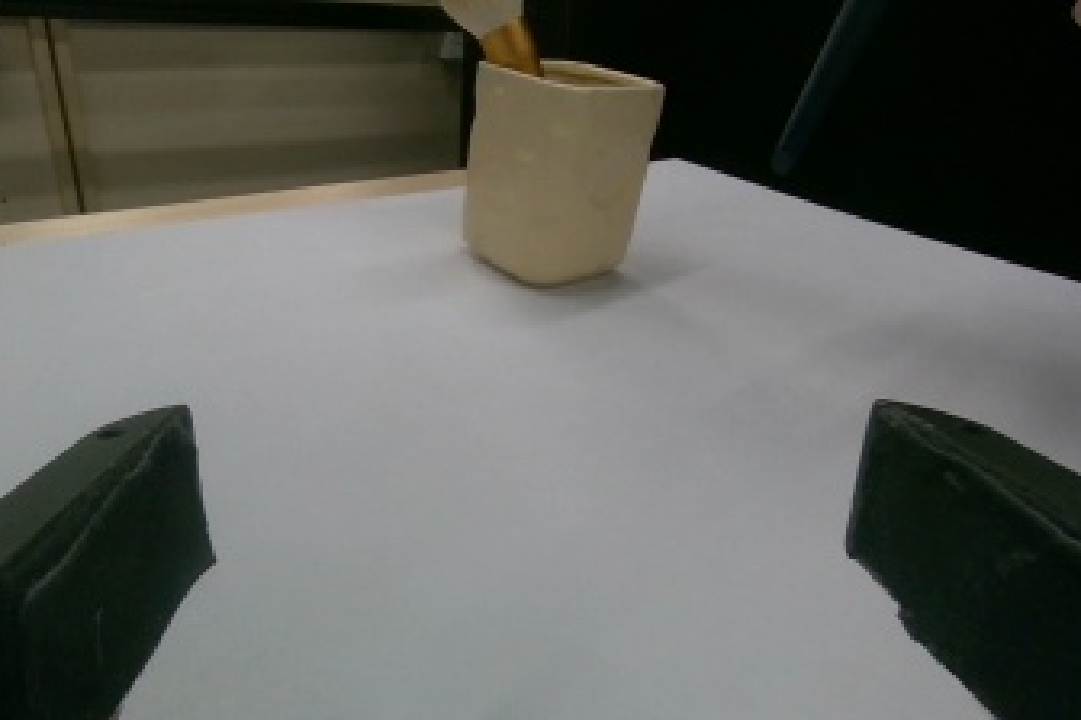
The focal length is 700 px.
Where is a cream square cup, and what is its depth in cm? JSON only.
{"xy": [564, 130], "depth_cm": 34.4}
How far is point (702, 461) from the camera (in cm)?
27.2
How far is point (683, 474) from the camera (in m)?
0.264
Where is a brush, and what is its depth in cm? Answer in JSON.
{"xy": [509, 46], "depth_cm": 36.2}
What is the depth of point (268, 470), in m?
0.241
